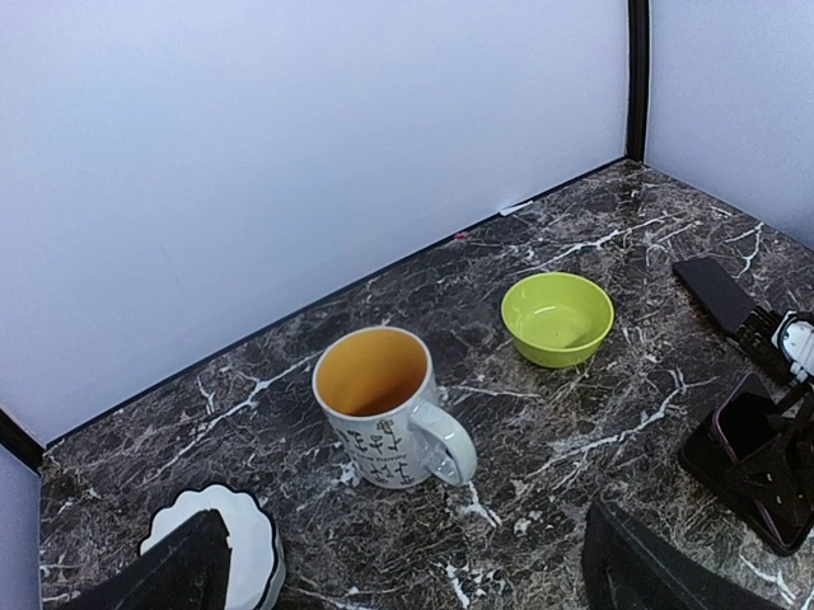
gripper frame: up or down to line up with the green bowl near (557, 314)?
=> down
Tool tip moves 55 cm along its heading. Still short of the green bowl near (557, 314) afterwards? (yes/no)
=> no
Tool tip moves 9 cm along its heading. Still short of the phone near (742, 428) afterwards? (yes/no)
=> yes
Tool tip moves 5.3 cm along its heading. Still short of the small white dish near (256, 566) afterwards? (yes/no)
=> yes
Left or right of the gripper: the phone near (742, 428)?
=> right
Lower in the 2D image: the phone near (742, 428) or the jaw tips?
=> the jaw tips
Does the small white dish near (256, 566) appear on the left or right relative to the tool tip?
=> left
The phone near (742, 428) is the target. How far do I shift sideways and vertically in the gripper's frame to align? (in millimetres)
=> right: 263 mm and down: 101 mm
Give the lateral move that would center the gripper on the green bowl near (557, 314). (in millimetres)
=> right: 170 mm
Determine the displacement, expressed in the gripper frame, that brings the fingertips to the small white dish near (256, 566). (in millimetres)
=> left: 120 mm, down: 235 mm and forward: 130 mm
